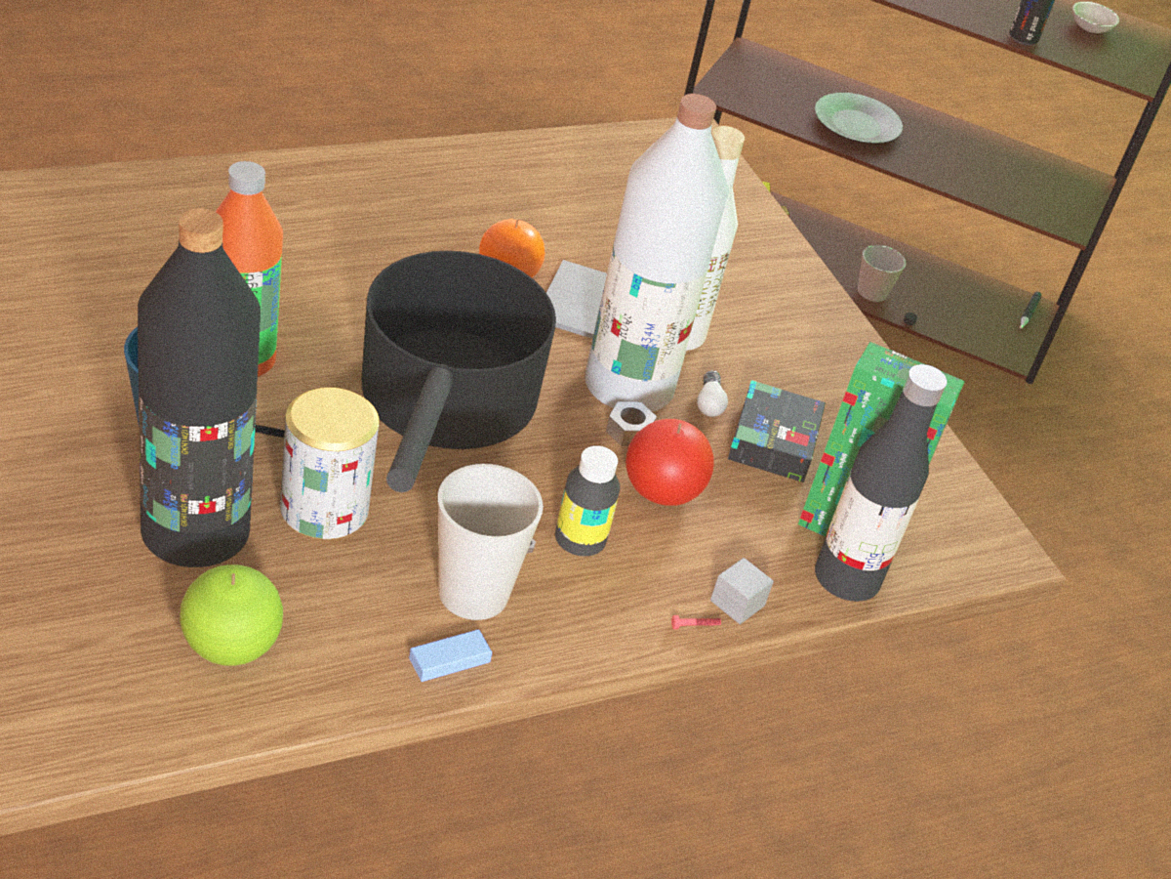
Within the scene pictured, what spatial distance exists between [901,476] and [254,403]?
1.689 feet

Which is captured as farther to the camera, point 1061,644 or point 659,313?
point 1061,644

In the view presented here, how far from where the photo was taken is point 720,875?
2.31 m

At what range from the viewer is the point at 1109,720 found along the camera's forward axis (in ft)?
8.68

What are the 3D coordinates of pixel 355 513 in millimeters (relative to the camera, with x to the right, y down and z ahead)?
(-190, 61, 1393)

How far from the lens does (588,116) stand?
12.088 feet

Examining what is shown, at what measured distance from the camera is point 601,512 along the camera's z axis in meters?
1.40

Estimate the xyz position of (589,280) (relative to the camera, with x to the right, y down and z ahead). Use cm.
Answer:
(0.4, -16.1, 171.4)

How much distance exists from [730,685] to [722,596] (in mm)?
1187

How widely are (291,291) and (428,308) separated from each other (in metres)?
0.14

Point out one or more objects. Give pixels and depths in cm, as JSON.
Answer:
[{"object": "bottle", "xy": [659, 263], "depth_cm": 146.8}, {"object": "bolt", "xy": [693, 621], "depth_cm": 139.4}]

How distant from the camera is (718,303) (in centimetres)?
173.3

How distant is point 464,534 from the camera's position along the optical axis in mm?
1288

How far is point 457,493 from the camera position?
1345mm

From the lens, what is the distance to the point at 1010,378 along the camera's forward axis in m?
3.25

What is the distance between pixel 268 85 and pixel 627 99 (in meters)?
0.79

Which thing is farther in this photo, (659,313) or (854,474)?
(659,313)

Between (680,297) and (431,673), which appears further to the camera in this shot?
(680,297)
